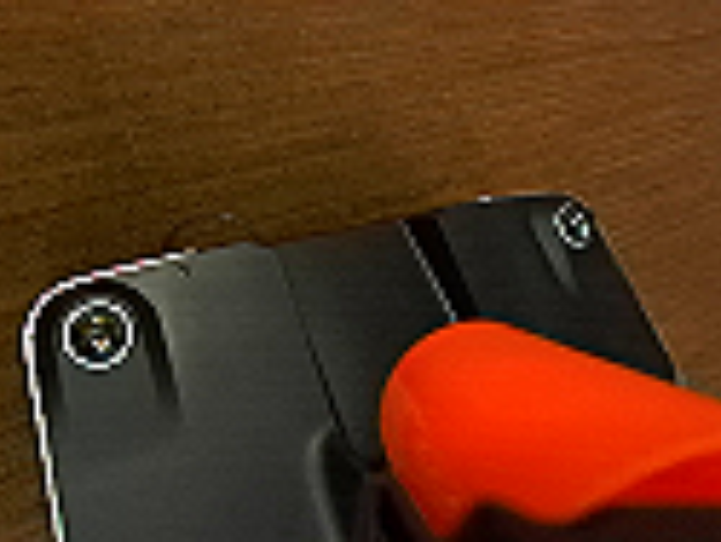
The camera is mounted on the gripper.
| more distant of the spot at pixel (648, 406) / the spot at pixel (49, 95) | The spot at pixel (49, 95) |
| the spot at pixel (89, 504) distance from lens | 38 centimetres |
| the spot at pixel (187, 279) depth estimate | 47 centimetres |
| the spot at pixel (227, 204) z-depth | 78 centimetres |
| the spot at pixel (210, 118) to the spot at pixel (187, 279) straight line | 29 centimetres |
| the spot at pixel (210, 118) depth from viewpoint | 67 centimetres |
